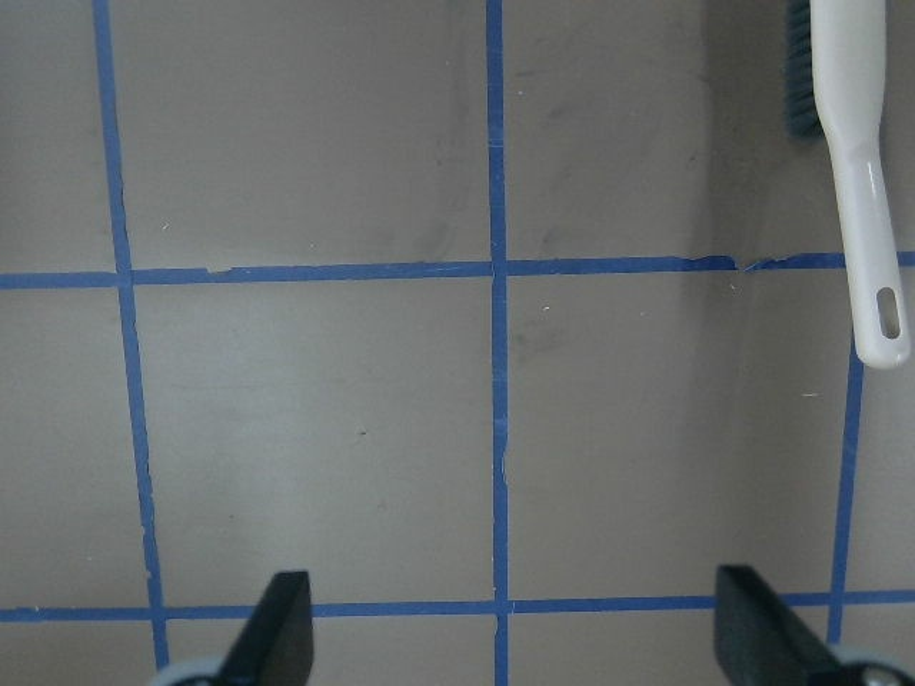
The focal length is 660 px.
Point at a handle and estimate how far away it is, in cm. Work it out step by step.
Location: (872, 263)
Endpoints: (856, 144), (886, 368)
Size in pixels = √((886 − 856)² + (368 − 144)²) = 226 px
Real size ≈ 12.5 cm
Depth = focal length × real size / size in pixels = 660 × 12.5 / 226 = 36.5 cm
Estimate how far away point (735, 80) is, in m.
0.413
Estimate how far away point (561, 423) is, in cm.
45.0
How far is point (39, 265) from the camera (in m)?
0.432
